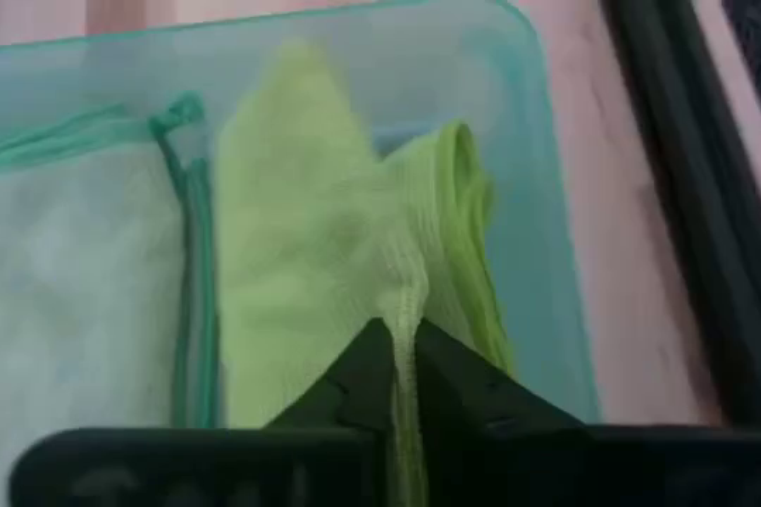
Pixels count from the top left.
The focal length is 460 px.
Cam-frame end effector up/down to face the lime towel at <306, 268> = up
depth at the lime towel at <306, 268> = 11.6 cm
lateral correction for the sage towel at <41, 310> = left
